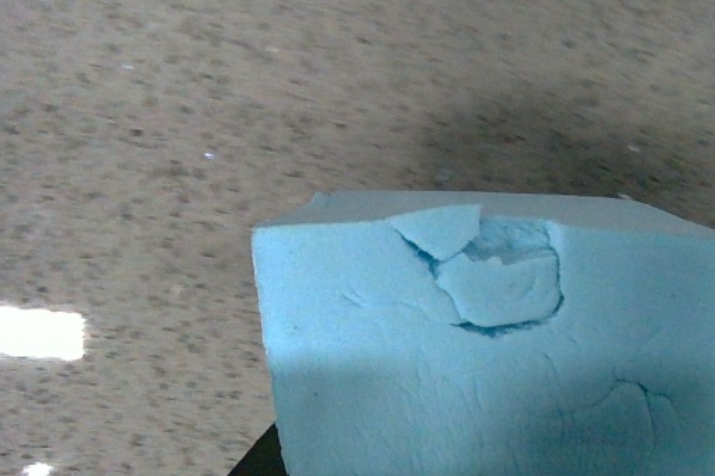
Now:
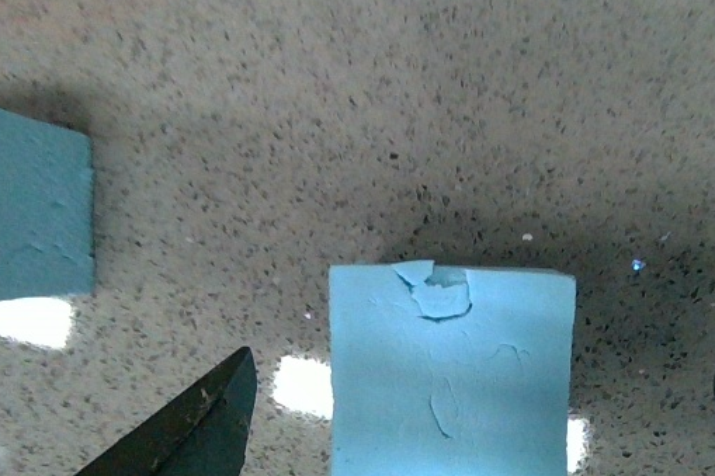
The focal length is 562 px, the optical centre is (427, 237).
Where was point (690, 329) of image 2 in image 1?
hidden
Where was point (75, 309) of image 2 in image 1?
out of view
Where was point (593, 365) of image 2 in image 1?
hidden
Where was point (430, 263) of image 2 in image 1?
moved
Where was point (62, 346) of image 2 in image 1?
out of view
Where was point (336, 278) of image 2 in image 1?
moved
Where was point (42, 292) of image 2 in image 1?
out of view
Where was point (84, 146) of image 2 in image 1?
out of view
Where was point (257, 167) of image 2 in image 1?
out of view
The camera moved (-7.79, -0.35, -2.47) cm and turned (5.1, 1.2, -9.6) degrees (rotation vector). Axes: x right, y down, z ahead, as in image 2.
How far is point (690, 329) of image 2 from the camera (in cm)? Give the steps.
Same point in image 1: hidden, so can't triangulate
Depth by eye ≈ 18.3 cm
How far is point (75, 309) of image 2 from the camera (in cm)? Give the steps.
Same point in image 1: out of view, so can't triangulate
Depth by eye ≈ 20.8 cm
